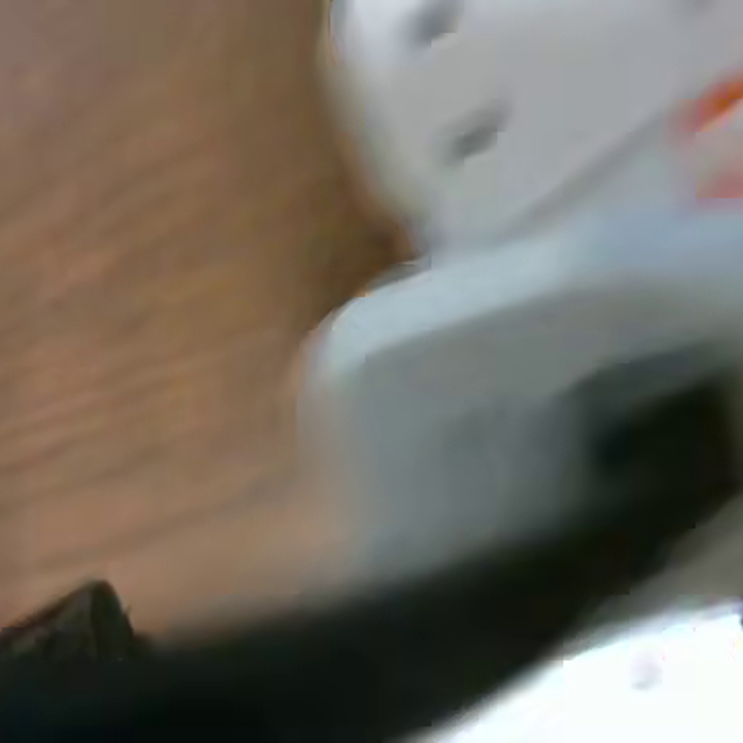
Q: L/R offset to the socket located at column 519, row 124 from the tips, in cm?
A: 1.4 centimeters right
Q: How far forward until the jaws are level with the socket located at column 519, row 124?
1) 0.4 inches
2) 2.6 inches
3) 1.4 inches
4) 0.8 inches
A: 3
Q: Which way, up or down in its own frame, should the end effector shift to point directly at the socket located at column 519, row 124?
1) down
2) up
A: 2
